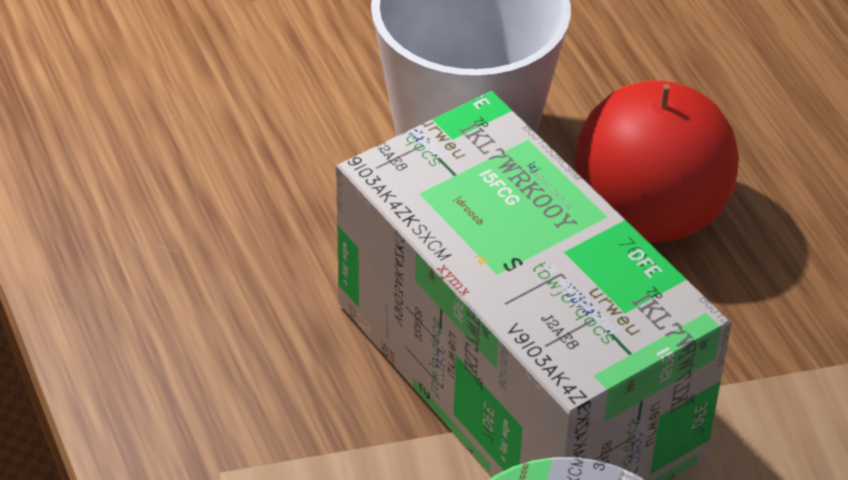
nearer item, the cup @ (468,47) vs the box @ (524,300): The box.
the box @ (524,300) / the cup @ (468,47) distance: 7.0in.
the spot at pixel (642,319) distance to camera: 28.0in.
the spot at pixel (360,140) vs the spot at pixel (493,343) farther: The spot at pixel (360,140).
